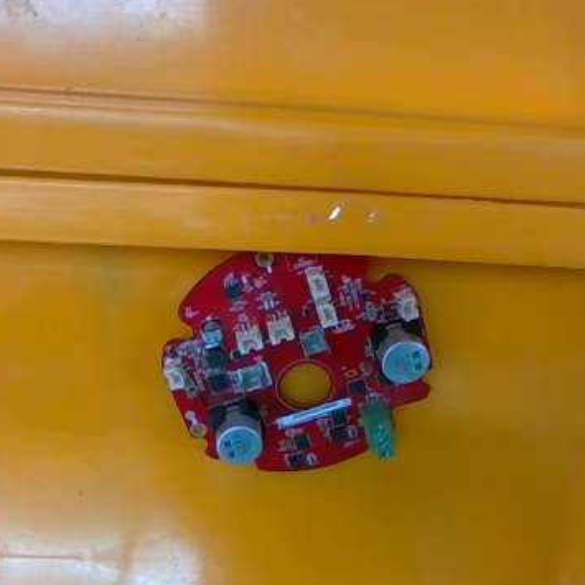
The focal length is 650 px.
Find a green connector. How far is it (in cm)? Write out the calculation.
Pixel: (376, 421)
Edge pixels: (372, 400), (384, 458)
Span in the image = sqrt((384 - 372)**2 + (458 - 400)**2) = 59 px
Actual span ~ 2.1 cm
Distance from the camera = focal length * actual span / span in the image = 650 * 2.1 / 59 = 23.1 cm
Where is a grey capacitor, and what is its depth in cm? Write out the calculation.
Pixel: (401, 358)
Edge pixels: (379, 344), (424, 371)
Span in the image = sqrt((424 - 379)**2 + (371 - 344)**2) = 52 px
Actual span ~ 1.7 cm
Distance from the camera = focal length * actual span / span in the image = 650 * 1.7 / 52 = 21.2 cm
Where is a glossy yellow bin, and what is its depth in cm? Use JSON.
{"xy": [91, 86], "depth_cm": 20.4}
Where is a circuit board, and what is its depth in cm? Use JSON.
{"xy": [248, 325], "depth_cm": 21.9}
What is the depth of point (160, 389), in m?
0.238
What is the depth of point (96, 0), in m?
0.196
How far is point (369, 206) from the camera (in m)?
0.156
